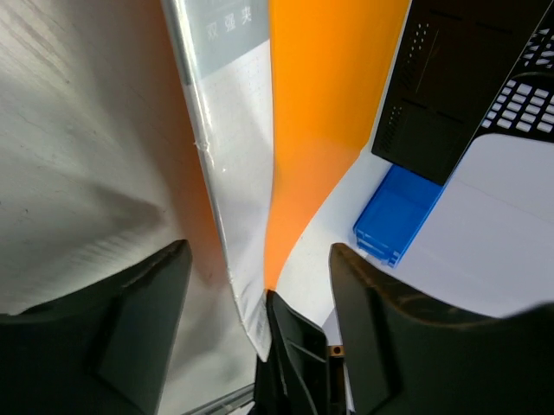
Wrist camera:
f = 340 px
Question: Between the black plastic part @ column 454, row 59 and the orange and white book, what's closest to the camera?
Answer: the orange and white book

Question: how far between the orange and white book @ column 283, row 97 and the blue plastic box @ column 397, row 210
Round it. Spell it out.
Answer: forty-one centimetres

